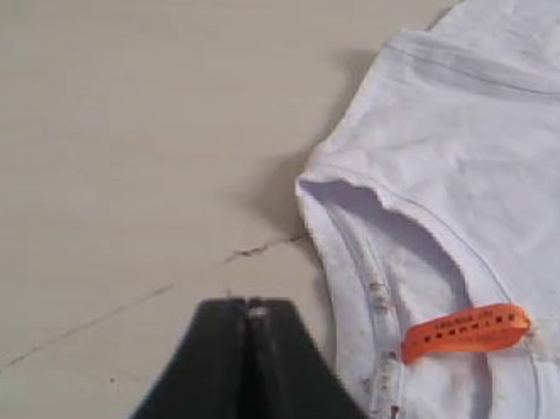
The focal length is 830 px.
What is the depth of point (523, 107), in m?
0.495
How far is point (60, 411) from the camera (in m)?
0.310
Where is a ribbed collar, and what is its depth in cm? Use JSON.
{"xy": [332, 259], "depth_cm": 38.2}
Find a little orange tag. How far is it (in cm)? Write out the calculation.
Pixel: (467, 330)
Endpoints: (401, 342), (529, 322)
Size in pixels = √((529 − 401)² + (342 − 322)²) = 130 px
Real size ≈ 5.0 cm
Depth = focal length × real size ÷ size in pixels = 830 × 5.0 ÷ 130 = 31.9 cm
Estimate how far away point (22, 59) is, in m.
0.518
